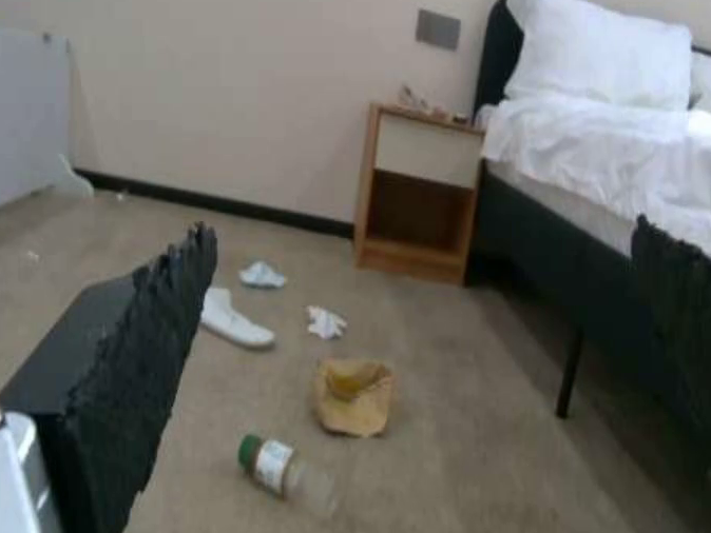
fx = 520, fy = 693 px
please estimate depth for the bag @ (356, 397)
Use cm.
103 cm

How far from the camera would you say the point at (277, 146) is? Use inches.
81 in

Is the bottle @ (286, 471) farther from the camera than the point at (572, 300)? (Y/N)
N

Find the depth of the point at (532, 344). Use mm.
1508 mm

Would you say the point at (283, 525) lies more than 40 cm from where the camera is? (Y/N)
Y

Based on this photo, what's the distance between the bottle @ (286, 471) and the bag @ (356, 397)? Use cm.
25 cm

